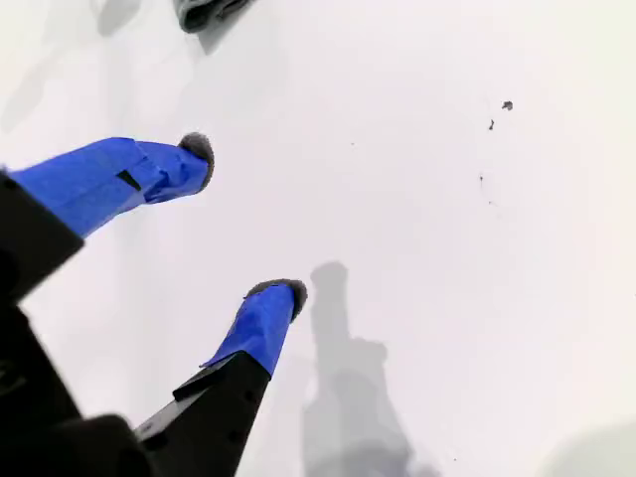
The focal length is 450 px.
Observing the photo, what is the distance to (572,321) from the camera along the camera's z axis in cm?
15.4

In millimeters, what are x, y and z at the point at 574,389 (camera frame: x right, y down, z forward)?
(85, 51, 152)

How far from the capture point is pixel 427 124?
19.3cm

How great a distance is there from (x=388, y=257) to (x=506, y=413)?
0.241 feet

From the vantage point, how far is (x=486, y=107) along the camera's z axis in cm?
18.2

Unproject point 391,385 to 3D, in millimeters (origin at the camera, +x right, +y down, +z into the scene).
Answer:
(29, 61, 186)

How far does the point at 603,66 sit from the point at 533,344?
10.2 cm

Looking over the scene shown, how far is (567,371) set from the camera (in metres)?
0.153

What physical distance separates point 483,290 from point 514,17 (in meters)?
0.109

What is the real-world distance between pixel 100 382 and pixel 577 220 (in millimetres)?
266

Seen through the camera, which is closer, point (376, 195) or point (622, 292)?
point (622, 292)

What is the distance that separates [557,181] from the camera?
163 mm

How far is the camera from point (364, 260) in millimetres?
198

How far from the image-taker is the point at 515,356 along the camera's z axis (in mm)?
163

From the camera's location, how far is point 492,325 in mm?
168
